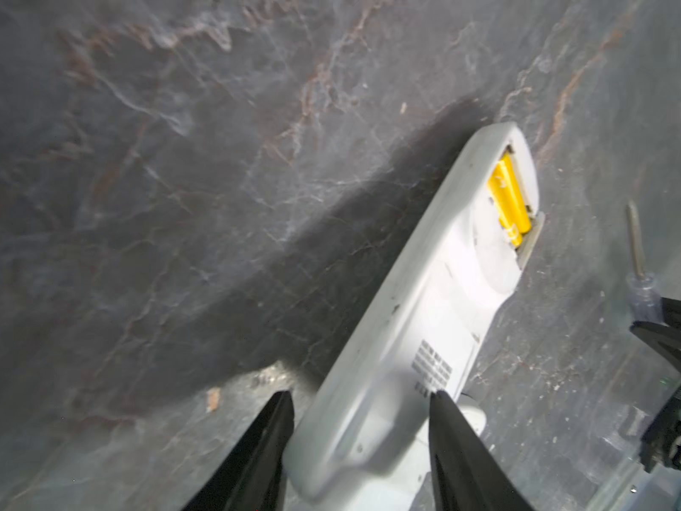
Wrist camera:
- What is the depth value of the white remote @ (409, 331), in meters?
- I'd say 0.086 meters.
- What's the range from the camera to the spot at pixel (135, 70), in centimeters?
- That's 7.5 centimeters.
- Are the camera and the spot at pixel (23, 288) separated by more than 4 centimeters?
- Yep.
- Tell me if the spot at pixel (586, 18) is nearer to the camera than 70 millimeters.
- Nope.
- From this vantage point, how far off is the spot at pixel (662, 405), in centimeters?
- It's 34.7 centimeters away.
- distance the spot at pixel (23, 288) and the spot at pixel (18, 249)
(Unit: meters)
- My estimate is 0.009 meters.
